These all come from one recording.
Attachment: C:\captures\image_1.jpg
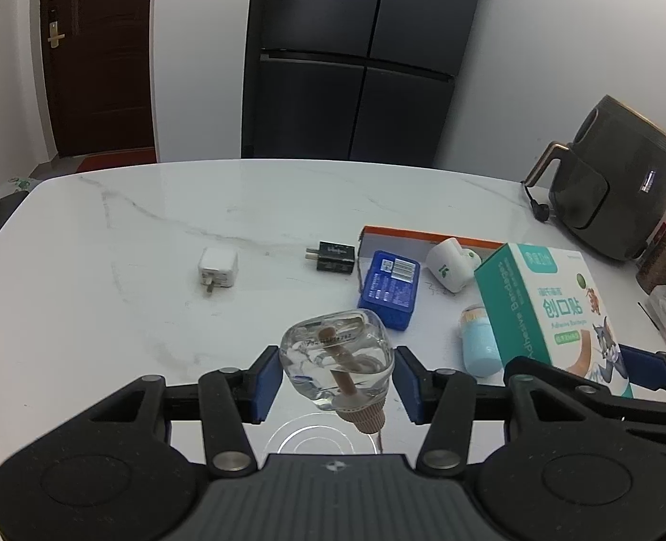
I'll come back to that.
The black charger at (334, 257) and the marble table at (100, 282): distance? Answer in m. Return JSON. {"value_m": 0.294}
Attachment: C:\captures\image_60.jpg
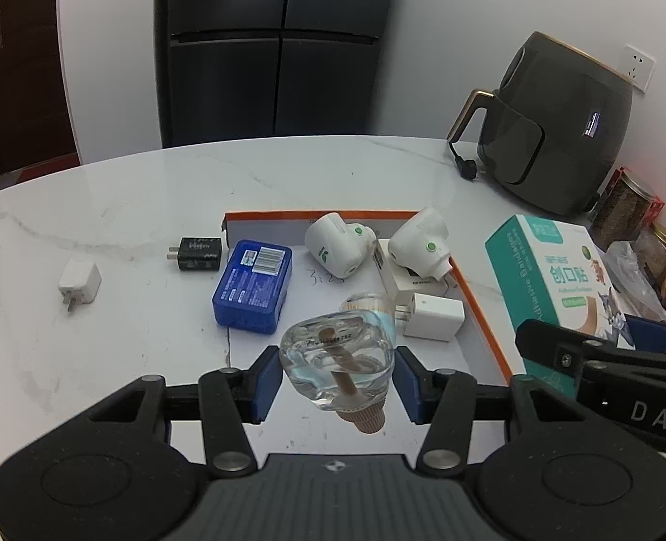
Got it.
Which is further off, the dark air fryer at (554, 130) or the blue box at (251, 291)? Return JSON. {"value": "dark air fryer"}
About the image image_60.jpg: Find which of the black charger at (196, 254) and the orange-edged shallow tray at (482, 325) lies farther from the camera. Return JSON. {"value": "black charger"}
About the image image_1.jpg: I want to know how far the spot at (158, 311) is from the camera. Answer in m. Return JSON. {"value_m": 0.356}
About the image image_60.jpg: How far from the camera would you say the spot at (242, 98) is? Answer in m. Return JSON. {"value_m": 1.205}
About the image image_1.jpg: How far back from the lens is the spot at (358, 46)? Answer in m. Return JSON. {"value_m": 1.149}
